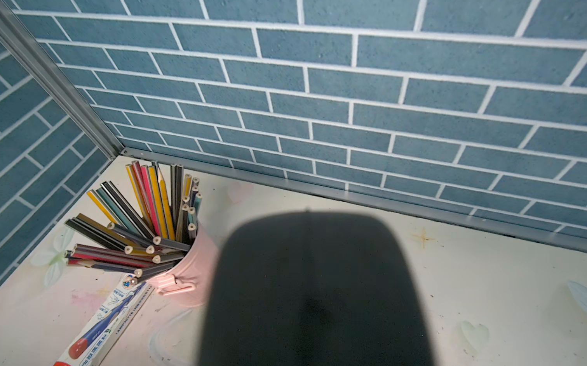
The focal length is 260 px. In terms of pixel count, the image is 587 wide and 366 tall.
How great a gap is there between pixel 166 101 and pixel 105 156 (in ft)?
0.93

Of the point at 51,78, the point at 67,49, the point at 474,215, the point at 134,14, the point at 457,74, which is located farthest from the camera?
the point at 51,78

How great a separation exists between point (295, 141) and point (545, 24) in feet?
1.06

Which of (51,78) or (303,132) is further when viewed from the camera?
(51,78)

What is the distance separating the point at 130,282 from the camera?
40.6 centimetres

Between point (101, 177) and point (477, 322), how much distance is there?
0.72 meters

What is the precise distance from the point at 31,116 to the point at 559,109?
0.82 m

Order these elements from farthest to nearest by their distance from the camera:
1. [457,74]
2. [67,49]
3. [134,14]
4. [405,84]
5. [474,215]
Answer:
1. [67,49]
2. [474,215]
3. [134,14]
4. [405,84]
5. [457,74]

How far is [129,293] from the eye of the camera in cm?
39.8

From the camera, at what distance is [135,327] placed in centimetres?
38.1

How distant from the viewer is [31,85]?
0.51 m

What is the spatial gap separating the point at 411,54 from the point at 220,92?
0.28 metres

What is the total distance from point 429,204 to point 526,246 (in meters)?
0.15

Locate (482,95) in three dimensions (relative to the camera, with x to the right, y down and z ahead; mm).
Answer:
(219, -93, 295)

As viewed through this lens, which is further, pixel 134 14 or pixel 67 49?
pixel 67 49

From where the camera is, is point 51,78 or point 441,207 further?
point 51,78

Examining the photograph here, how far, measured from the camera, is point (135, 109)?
54.1 cm

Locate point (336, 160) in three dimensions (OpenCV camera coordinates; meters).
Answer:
(0.077, -0.035, 0.455)

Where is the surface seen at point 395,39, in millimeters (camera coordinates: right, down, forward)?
(112, -145, 287)

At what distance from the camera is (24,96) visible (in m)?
0.51

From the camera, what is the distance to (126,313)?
380 mm

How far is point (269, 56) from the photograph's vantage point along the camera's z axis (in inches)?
13.96

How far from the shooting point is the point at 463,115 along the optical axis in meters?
0.32
